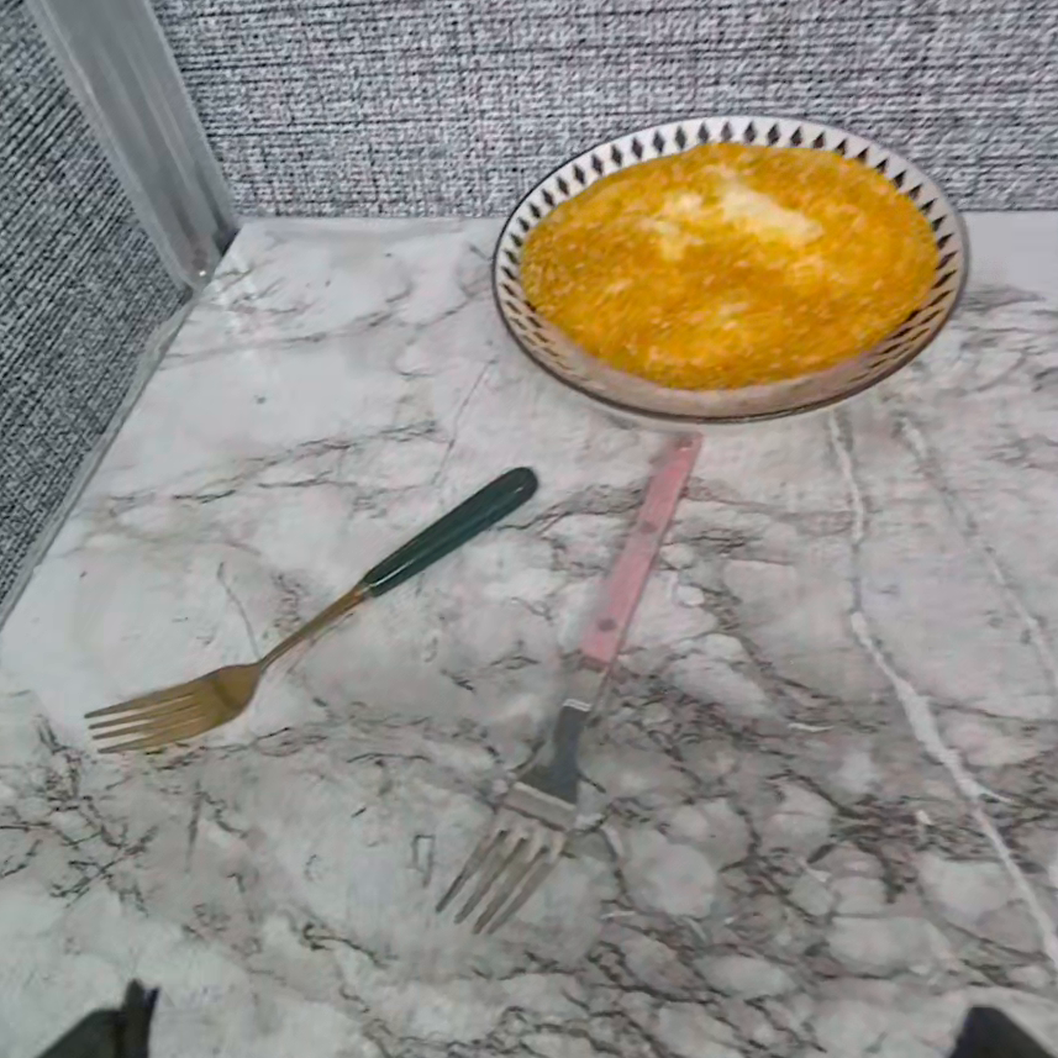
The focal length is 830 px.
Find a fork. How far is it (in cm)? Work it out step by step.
Position in the image: (157, 720)
Endpoints: (99, 751), (503, 518)
Apparent size = √((503 − 99)² + (751 − 518)²) = 466 px
Real size ≈ 17.4 cm
Depth = focal length × real size ÷ apparent size = 830 × 17.4 ÷ 466 = 31.0 cm
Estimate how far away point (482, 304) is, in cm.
42.2
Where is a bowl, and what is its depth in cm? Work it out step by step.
Position in the image: (617, 390)
Endpoints: (493, 285), (967, 253)
Apparent size = √((967 − 493)² + (285 − 253)²) = 475 px
Real size ≈ 20.0 cm
Depth = focal length × real size ÷ apparent size = 830 × 20.0 ÷ 475 = 34.9 cm
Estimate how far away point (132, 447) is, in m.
0.39
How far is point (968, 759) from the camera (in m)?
0.26
